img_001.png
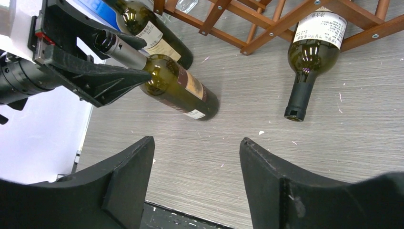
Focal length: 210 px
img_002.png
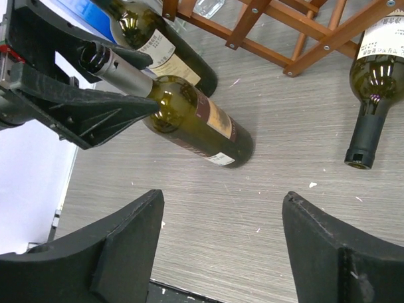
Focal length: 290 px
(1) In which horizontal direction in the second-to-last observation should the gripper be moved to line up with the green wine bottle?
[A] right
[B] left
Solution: [A]
